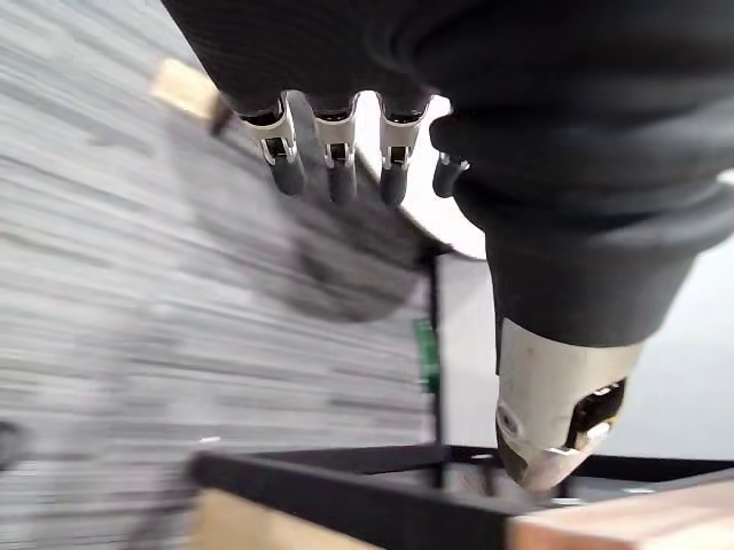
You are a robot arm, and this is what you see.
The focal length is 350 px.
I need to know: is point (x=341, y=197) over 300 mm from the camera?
no
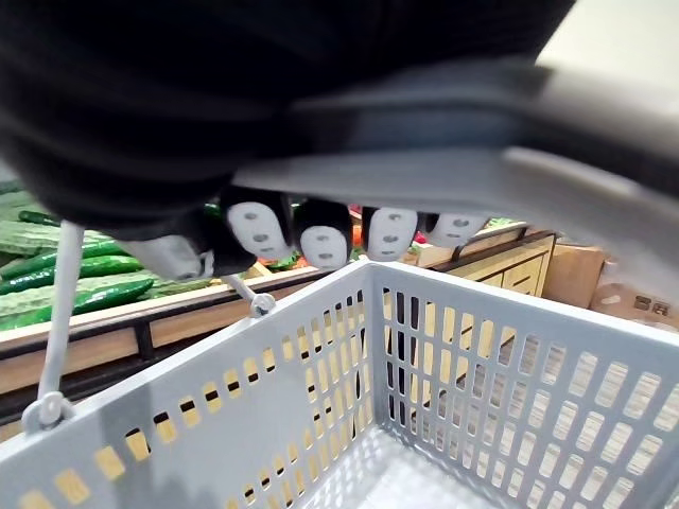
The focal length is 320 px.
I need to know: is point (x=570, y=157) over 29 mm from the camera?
yes
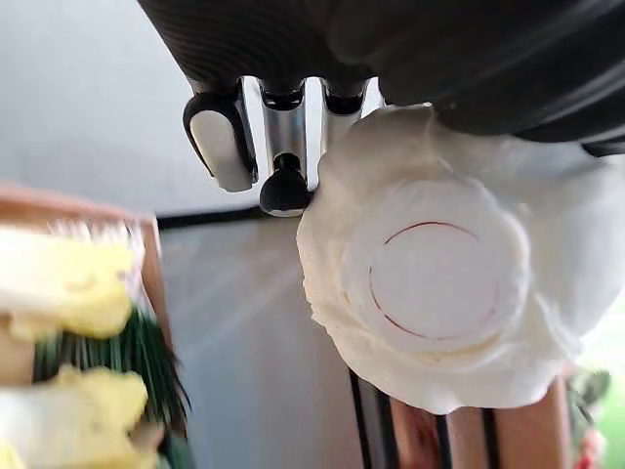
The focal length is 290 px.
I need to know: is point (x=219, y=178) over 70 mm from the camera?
yes
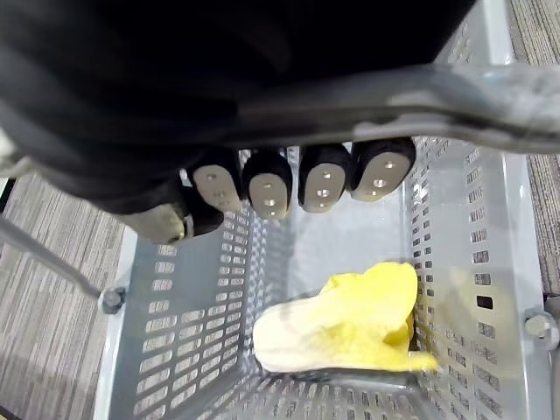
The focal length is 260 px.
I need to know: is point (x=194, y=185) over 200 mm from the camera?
no
